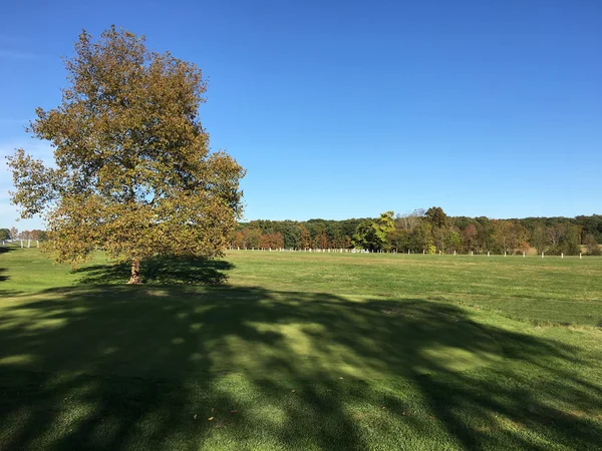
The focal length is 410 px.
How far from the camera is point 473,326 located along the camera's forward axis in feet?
36.6

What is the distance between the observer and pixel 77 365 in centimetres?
614

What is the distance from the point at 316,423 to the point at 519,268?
4551 cm

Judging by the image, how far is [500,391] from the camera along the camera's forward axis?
632 cm

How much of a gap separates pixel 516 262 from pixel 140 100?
4645 centimetres

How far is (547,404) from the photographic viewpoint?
5.90m

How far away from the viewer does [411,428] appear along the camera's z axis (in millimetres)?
4836

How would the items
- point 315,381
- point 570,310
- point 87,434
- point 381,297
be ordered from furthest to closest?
point 570,310 → point 381,297 → point 315,381 → point 87,434

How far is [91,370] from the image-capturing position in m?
5.96

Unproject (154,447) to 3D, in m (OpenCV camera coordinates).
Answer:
(-1.46, 2.21, 4.12)

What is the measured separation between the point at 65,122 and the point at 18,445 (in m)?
20.8

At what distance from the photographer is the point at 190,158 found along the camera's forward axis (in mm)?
22406

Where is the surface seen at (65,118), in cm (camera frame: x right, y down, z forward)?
(-1211, -550, 2133)

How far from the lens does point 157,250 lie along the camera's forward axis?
21594 mm

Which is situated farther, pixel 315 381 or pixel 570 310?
pixel 570 310

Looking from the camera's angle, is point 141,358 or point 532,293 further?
point 532,293

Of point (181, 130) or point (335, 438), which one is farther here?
point (181, 130)

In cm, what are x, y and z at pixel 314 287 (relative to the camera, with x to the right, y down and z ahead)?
(101, 458, 3077)

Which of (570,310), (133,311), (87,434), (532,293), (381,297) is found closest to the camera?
(87,434)

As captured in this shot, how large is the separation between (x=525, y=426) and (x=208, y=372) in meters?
4.25

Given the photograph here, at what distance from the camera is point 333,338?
27.9 ft

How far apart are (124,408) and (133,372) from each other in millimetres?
1128

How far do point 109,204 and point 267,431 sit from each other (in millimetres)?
19467
